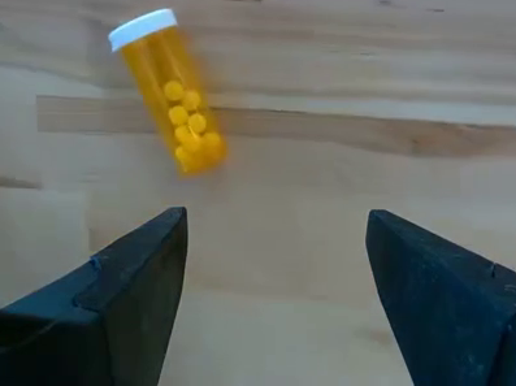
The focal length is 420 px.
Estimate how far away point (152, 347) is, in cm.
7.9
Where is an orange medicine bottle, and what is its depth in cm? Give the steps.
Location: (147, 39)
Edge pixels: (137, 18), (201, 171)
Apparent span = sqrt((201 - 137)^2 + (171 - 18)^2) = 166 px
True span ≈ 6.6 cm
Depth = focal length * true span / apparent span = 420 * 6.6 / 166 = 16.7 cm
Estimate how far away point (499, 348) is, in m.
0.061
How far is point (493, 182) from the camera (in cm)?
18.9
